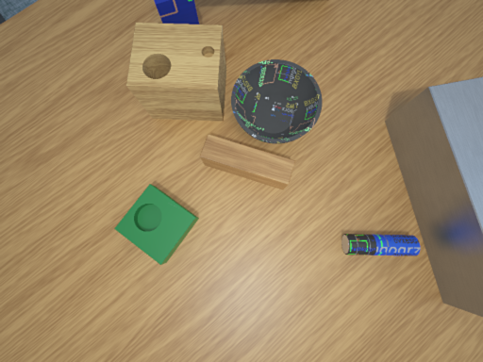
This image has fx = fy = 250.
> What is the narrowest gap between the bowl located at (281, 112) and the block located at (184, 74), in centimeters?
1.1
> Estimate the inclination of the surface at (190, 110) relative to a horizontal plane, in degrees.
90
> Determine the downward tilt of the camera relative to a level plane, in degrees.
79
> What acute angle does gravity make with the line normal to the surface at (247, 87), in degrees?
61
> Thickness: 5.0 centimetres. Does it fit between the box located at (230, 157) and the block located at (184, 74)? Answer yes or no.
No.
